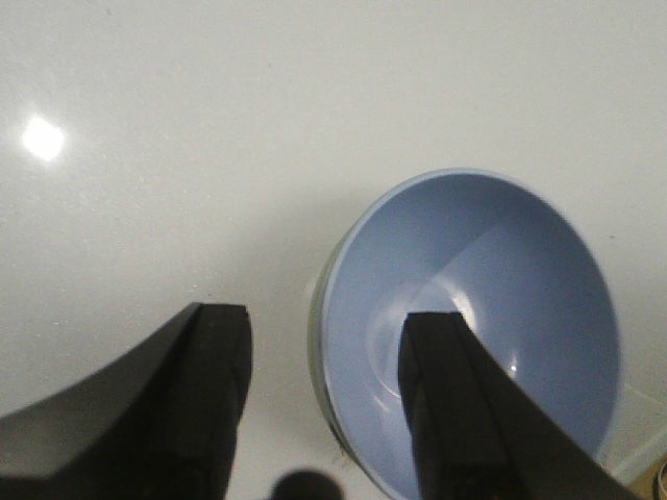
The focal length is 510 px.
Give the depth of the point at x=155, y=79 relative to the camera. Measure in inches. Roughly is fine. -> 11 inches.
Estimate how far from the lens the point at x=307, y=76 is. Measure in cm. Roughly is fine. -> 29 centimeters.
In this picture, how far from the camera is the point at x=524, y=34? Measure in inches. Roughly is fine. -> 12 inches.
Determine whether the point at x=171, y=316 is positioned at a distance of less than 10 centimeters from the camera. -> No.
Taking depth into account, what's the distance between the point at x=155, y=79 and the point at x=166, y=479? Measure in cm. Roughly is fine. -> 24 centimeters.
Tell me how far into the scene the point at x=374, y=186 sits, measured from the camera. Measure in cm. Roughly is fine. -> 28 centimeters.
